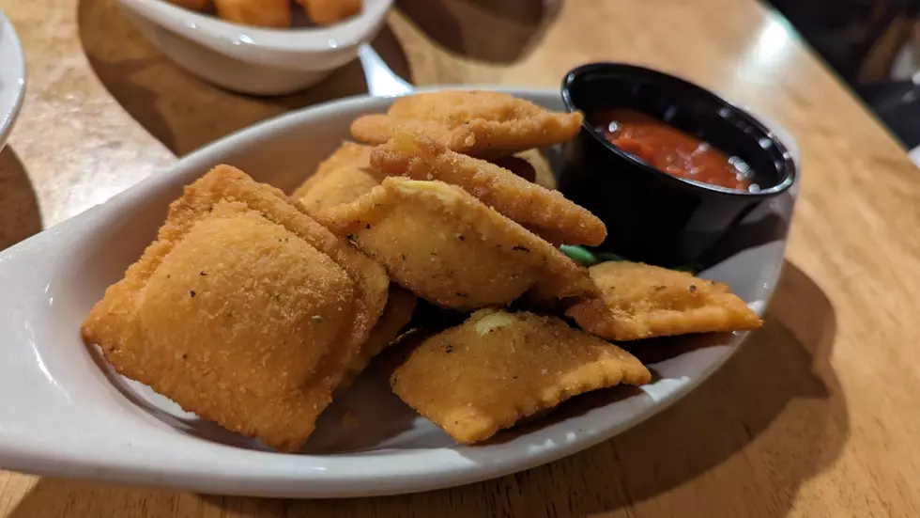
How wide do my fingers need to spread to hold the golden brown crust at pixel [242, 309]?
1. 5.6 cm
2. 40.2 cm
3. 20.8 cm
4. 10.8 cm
1
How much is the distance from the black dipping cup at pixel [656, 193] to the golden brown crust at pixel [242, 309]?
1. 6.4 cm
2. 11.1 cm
2
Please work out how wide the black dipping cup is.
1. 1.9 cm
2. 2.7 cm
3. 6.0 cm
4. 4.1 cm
3
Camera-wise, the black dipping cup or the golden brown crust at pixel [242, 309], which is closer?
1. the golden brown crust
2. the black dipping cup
1
